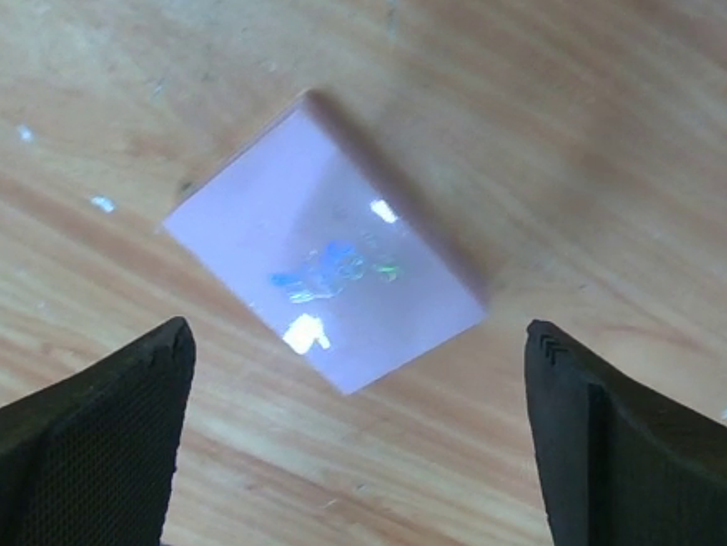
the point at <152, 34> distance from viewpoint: 17 cm.
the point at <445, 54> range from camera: 16 cm.
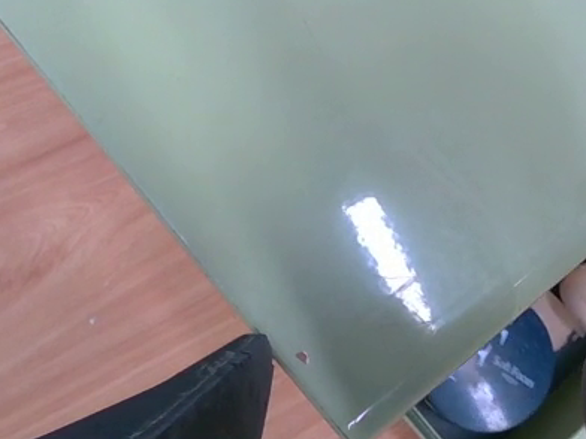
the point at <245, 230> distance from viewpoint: 15 cm.
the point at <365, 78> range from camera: 16 cm.
